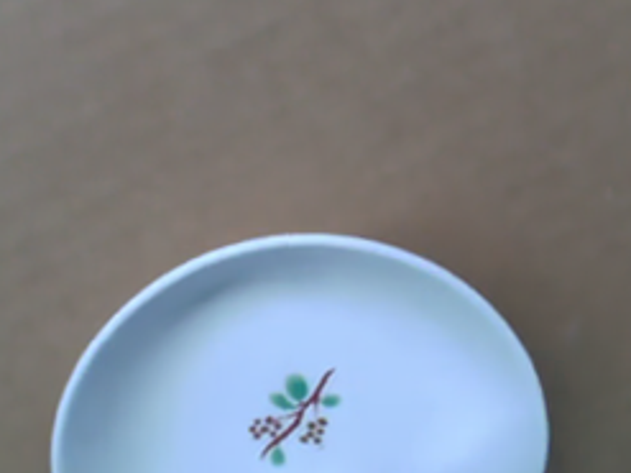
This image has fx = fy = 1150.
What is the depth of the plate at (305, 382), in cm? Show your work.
True size ≈ 9.0 cm
Edge pixels: (56, 414), (538, 386)
Size in the image = √((538 - 56)² + (414 - 386)²) = 483 px
Depth = focal length × true size / size in the image = 1150 × 9.0 / 483 = 21.4 cm
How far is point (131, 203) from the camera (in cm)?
23.2
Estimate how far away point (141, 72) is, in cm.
22.1
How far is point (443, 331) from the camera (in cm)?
21.8
